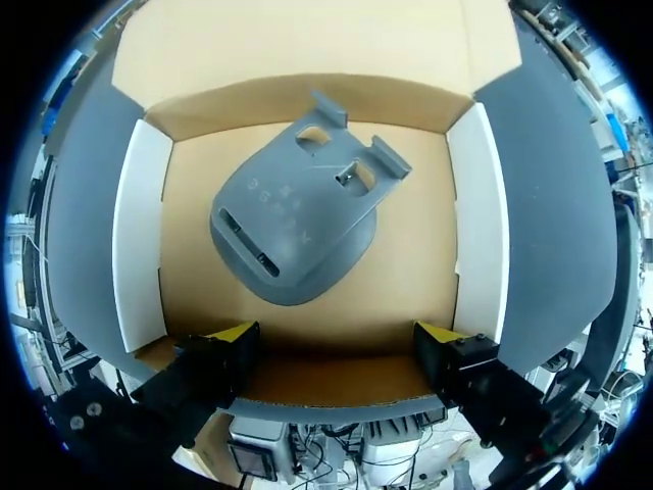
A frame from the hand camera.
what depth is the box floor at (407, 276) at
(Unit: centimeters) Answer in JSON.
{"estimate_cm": 11.8}
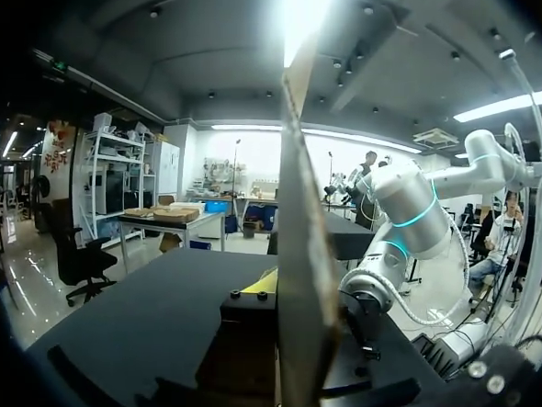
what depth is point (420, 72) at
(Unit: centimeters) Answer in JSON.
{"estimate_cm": 203.4}
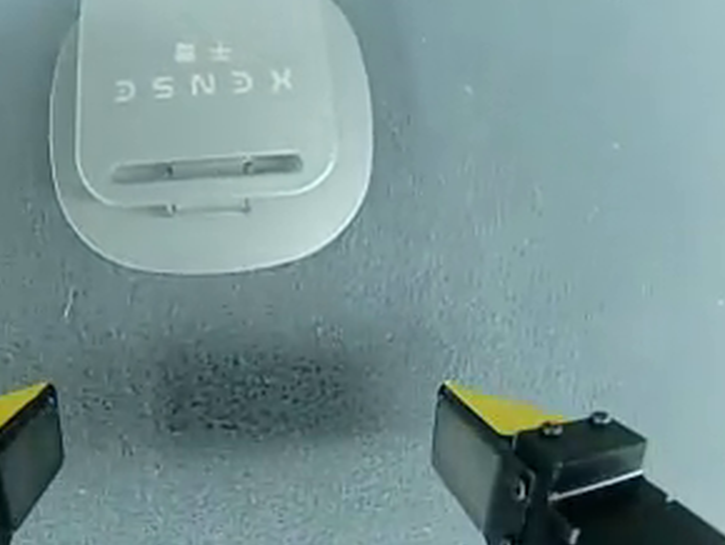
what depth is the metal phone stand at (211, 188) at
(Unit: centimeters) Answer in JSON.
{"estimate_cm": 10.9}
